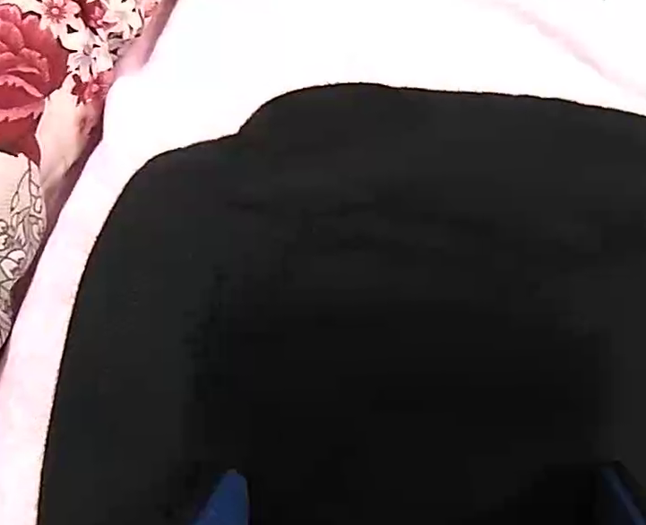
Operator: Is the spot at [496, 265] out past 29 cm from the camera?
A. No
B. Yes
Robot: A. No
